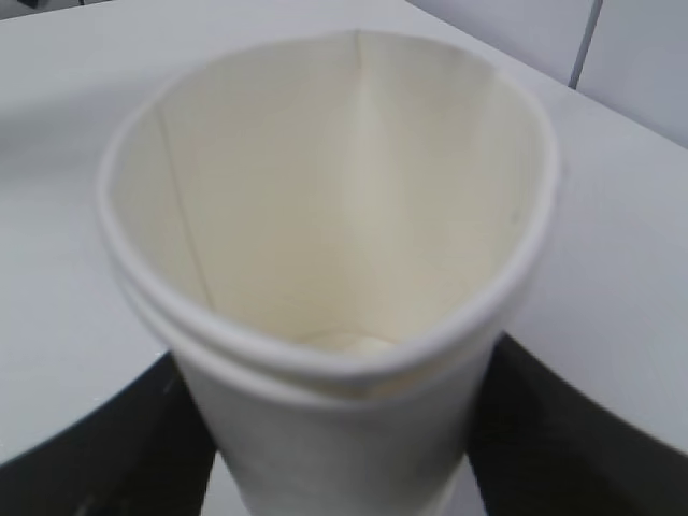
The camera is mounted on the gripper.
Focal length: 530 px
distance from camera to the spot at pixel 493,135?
9.2 cm, roughly.
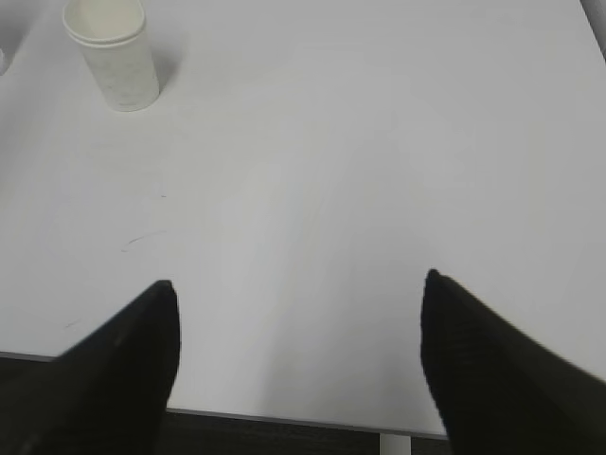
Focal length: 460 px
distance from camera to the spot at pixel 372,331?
33.7 cm, roughly.
